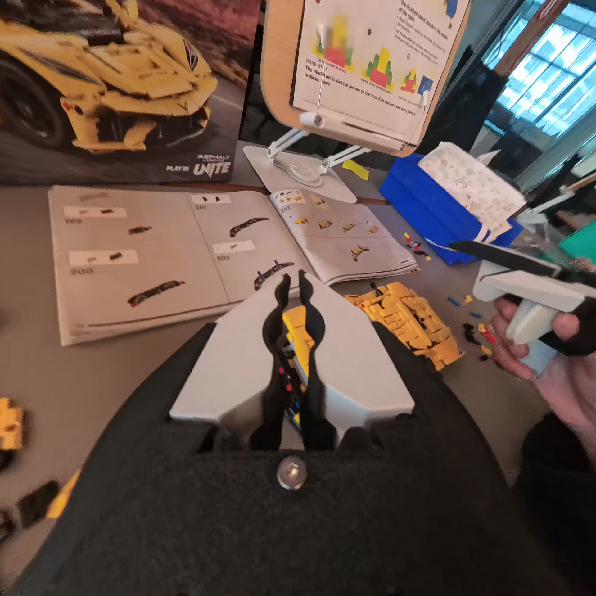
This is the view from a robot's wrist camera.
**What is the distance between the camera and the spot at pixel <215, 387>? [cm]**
7.1 centimeters.

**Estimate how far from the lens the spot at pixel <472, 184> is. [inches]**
23.3 inches.

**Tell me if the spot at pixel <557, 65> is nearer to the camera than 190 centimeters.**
Nope.

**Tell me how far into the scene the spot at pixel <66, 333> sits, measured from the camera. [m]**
0.196 meters.

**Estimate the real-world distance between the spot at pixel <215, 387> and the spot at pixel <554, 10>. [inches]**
195.7 inches.

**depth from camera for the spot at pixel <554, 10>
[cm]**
271.1 centimeters.

